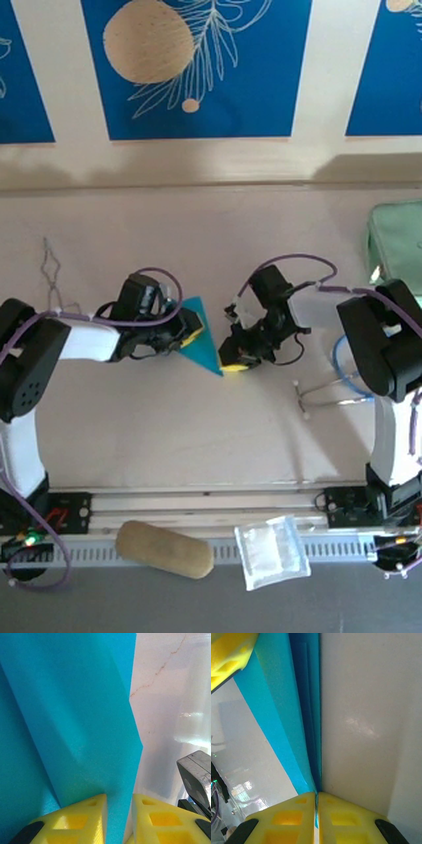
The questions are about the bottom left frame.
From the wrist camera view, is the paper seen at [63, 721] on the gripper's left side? yes
